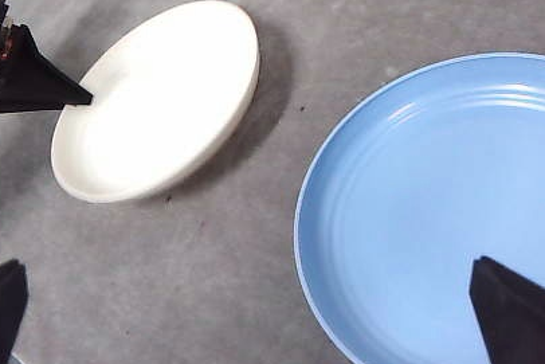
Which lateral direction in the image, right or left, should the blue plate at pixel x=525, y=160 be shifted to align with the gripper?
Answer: left
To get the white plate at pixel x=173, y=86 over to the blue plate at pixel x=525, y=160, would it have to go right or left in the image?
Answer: right
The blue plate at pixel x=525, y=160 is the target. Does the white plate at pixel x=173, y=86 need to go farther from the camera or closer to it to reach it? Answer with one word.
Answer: closer
